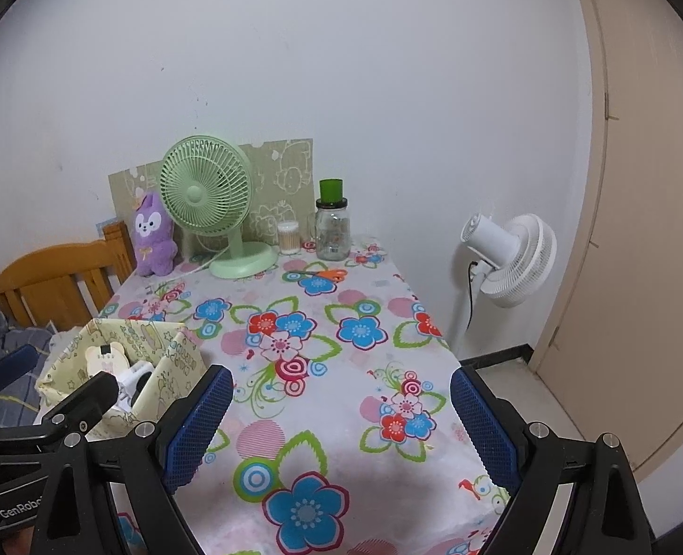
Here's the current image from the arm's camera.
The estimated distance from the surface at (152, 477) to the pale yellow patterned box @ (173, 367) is 27.9 cm.
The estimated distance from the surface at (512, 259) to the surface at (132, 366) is 87.3 cm.
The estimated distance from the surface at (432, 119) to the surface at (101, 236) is 103.4 cm.
